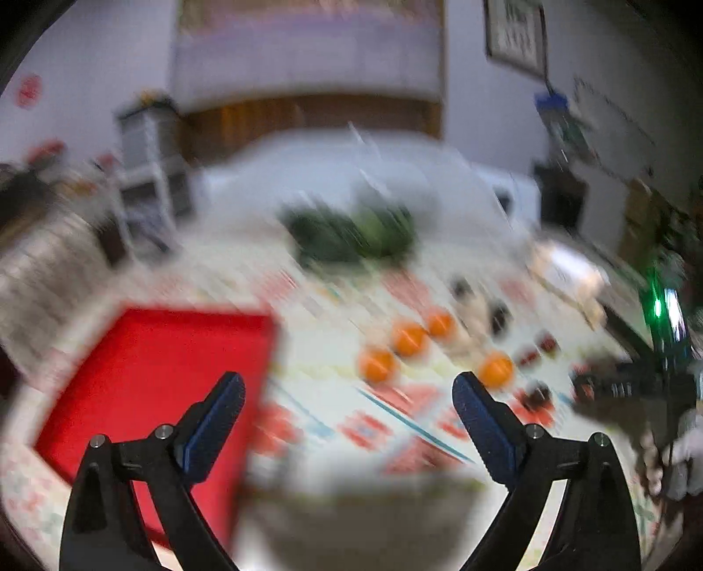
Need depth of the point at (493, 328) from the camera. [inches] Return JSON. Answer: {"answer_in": 10.7}
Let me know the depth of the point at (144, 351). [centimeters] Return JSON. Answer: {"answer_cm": 23.4}
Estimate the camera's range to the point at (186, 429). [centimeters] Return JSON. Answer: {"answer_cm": 6.6}
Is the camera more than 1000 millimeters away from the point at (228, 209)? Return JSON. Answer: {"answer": false}
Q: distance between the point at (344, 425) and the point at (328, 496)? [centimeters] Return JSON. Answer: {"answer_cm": 6.0}
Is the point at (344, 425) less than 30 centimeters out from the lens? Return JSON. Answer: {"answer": true}
